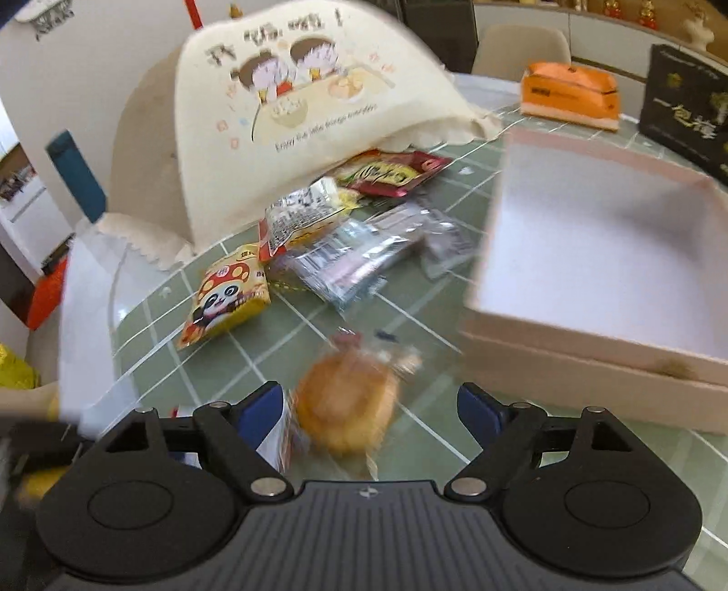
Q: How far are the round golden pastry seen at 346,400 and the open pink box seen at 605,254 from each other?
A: The round golden pastry seen at 346,400 and the open pink box seen at 605,254 are 0.22 meters apart.
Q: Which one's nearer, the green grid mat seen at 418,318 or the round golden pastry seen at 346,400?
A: When the green grid mat seen at 418,318 and the round golden pastry seen at 346,400 are compared by distance to the camera, the closer is the round golden pastry.
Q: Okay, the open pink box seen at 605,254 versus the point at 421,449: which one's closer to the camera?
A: Checking the open pink box seen at 605,254 against the point at 421,449, the one with less depth is the point at 421,449.
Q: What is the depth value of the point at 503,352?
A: From the lens, the point at 503,352 is about 0.14 meters away.
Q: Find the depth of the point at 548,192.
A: The point at 548,192 is at a depth of 0.25 meters.
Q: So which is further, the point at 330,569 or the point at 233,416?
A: Comparing the point at 330,569 with the point at 233,416, the object at greater depth is the point at 233,416.
